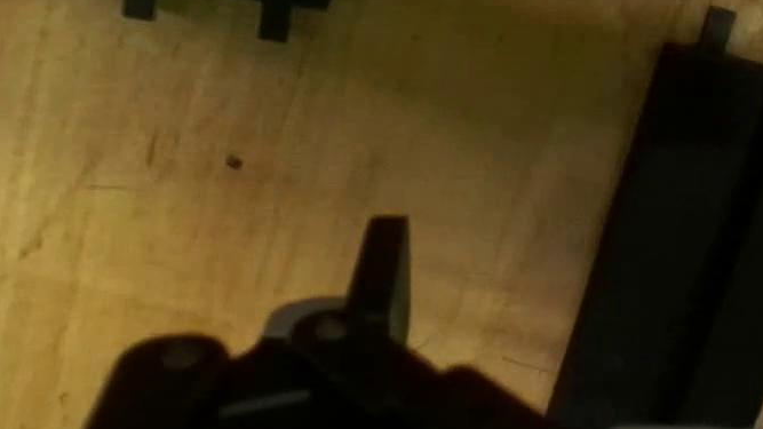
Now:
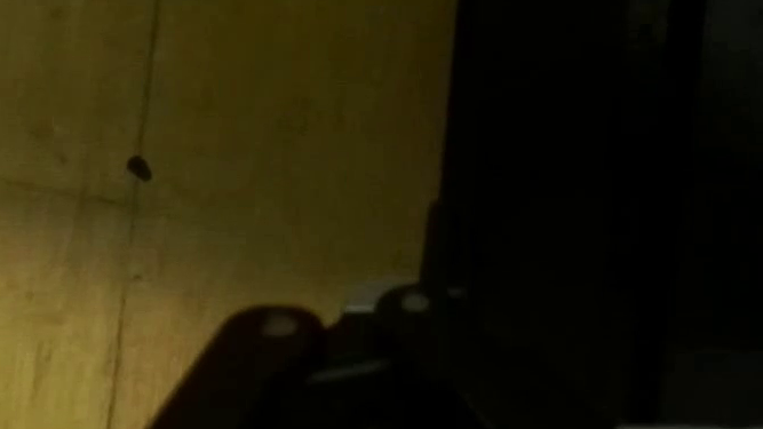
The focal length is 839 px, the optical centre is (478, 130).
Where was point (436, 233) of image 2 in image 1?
on the gripper
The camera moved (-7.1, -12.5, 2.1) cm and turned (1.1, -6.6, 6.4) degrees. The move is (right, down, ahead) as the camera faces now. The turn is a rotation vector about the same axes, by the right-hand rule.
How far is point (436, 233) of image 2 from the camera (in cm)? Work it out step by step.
Same point in image 1: it moves with the camera, so can't triangulate
Depth by eye ≈ 14.7 cm
